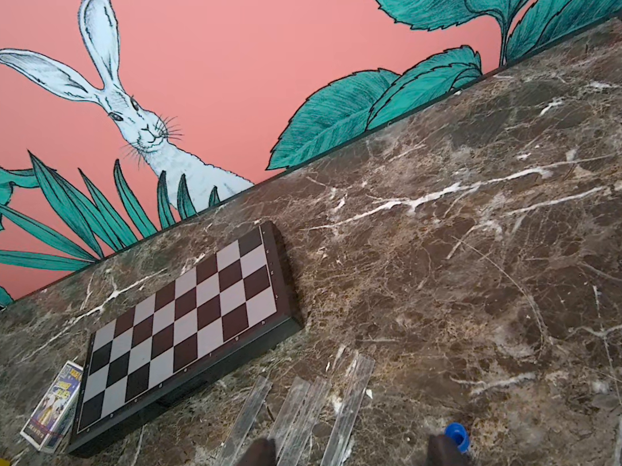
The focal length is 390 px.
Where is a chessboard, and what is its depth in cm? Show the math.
Pixel: (221, 313)
Edges: (78, 399), (287, 272)
Apparent span = √((287 − 78)² + (399 − 272)²) = 245 px
Real span ≈ 28.4 cm
Distance = focal length × real span / apparent span = 390 × 28.4 / 245 = 45.2 cm
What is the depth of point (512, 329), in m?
0.311
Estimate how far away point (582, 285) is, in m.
0.306
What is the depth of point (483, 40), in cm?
50.7
